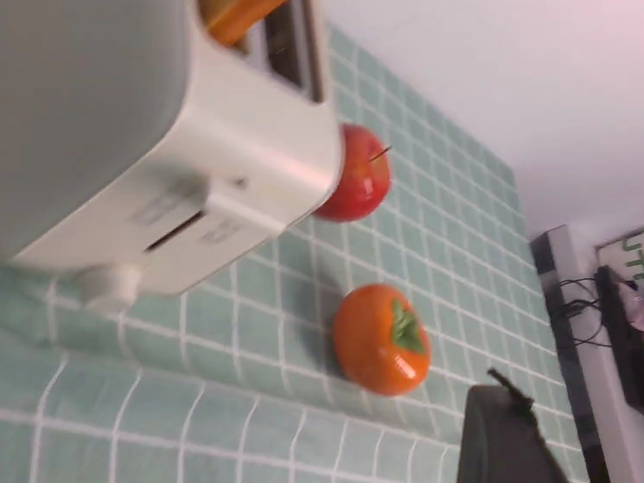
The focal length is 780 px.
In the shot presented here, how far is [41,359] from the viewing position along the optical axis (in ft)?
1.294

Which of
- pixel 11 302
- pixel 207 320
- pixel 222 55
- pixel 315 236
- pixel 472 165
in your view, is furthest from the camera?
pixel 472 165

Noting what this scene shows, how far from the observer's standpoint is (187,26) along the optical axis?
0.315 metres

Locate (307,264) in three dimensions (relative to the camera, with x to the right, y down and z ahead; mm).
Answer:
(-12, 19, 631)

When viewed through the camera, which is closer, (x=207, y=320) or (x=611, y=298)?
(x=207, y=320)

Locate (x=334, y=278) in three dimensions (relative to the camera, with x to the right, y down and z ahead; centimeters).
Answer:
(1.1, 3.1, 66.0)

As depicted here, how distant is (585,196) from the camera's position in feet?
3.717

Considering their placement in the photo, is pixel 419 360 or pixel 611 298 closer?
pixel 419 360

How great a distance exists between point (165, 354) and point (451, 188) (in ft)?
1.850

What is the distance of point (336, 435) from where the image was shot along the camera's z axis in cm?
58.5

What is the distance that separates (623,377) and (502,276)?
225 mm

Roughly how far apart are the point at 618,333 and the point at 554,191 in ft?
0.700

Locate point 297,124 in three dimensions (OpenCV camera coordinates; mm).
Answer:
(-11, -53, 355)

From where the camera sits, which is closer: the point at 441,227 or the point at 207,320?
the point at 207,320

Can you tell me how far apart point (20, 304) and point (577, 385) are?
2.812ft

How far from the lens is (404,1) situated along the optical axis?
32.04 inches

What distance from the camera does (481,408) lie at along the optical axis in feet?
0.357

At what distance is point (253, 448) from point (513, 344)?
52.2 cm

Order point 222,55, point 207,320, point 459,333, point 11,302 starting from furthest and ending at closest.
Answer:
point 459,333 → point 207,320 → point 11,302 → point 222,55

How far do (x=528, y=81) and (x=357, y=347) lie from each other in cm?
48.8

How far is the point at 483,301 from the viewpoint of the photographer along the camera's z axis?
0.920 m

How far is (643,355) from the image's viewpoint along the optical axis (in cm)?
107.9

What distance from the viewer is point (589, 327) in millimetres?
1103
